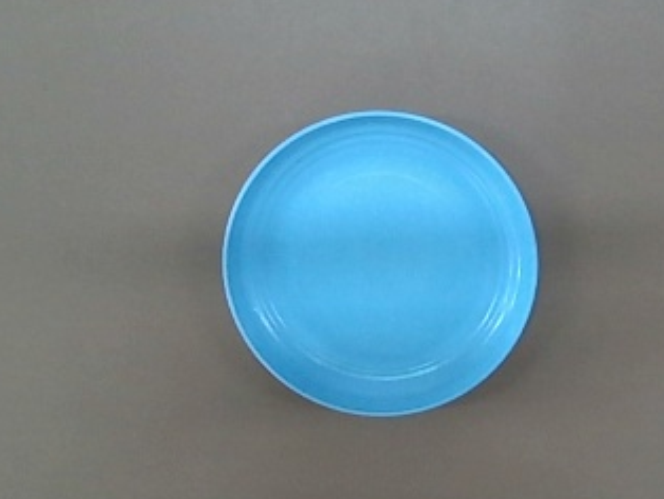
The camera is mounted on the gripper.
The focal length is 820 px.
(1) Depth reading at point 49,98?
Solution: around 53.3 cm
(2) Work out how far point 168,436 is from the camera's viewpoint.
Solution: around 57.5 cm
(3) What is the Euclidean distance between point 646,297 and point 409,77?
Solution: around 21.1 cm
